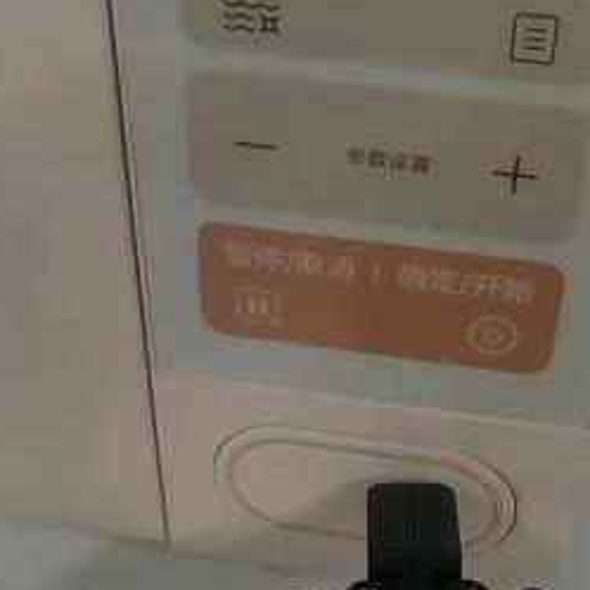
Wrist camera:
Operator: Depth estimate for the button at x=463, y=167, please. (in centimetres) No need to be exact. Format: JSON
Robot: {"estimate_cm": 14}
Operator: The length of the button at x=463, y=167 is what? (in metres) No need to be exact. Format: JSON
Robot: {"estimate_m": 0.06}
